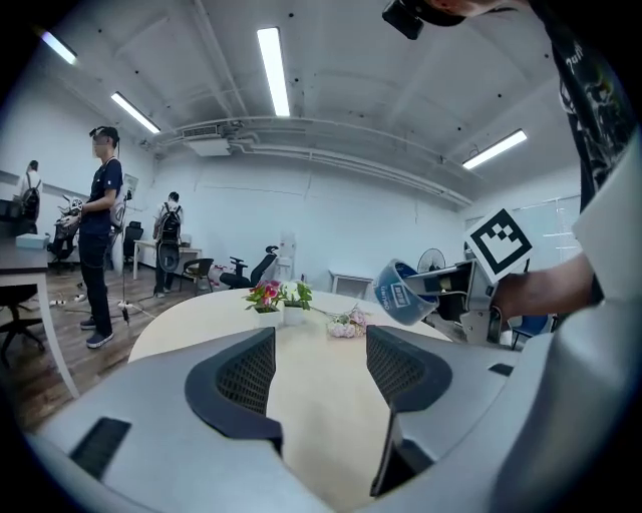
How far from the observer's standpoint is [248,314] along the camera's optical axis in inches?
19.59

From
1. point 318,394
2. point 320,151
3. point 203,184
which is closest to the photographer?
point 318,394

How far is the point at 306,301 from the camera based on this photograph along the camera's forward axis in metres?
0.48

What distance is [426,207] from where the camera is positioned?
3194mm

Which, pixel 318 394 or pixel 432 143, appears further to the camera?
pixel 432 143

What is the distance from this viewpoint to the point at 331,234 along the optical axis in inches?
119.34

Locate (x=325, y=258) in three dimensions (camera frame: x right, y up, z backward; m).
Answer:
(0.090, -0.036, -3.019)

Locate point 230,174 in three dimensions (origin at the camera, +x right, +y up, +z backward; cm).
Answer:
(-204.8, 184.5, -290.0)

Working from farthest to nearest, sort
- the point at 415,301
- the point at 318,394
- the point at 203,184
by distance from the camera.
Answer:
the point at 203,184, the point at 318,394, the point at 415,301

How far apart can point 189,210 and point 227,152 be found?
1598 mm

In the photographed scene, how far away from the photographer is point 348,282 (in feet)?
10.02

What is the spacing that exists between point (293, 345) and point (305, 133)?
11.241 feet

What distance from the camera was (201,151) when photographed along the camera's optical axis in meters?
2.47

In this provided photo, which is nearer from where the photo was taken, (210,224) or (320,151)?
(320,151)

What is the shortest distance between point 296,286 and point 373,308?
0.52 meters

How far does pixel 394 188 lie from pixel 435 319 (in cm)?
313.1

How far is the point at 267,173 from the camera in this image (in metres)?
2.96

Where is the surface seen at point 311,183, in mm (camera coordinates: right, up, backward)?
(-200, 1529, -3020)

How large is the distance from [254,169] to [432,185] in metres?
3.87

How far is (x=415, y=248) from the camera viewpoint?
316.4 cm

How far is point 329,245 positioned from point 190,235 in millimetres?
3165

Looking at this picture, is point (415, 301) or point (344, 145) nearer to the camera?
point (415, 301)

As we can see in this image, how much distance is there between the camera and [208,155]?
104.38 inches
